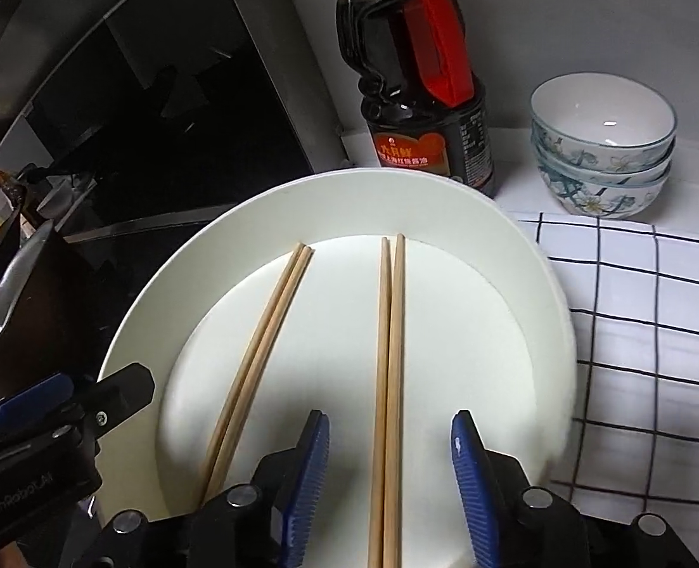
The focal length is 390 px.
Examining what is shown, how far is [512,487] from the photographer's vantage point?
0.243 feet

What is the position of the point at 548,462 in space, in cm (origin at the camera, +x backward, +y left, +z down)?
(-11.8, -7.2, 6.4)

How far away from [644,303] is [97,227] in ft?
2.815

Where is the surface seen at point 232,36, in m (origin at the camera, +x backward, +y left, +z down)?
(-0.280, 0.106, -0.218)

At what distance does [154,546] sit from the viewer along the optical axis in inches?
2.31

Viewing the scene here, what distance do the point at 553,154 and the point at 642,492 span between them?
235 mm

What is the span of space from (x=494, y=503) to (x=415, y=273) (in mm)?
209

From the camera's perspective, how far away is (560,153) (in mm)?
238

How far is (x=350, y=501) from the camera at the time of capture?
183 mm

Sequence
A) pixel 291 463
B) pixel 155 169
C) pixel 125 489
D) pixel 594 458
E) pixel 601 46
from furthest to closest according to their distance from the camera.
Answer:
pixel 155 169
pixel 601 46
pixel 125 489
pixel 594 458
pixel 291 463

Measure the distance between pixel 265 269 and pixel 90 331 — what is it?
0.173 meters

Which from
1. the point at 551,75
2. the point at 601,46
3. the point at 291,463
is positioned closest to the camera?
the point at 291,463

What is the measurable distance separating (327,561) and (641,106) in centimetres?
37.6

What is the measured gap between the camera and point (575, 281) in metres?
0.243

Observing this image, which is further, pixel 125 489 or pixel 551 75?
pixel 551 75

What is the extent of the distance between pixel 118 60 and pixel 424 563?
0.520 meters

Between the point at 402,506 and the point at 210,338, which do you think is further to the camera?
the point at 210,338

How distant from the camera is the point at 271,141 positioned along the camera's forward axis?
1.200 ft

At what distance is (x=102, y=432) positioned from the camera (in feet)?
0.396

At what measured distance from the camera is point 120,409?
0.433 ft

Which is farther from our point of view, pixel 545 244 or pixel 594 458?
pixel 545 244

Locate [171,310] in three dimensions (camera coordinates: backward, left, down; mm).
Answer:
(-293, 144, 18)

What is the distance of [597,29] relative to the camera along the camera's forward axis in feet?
0.761
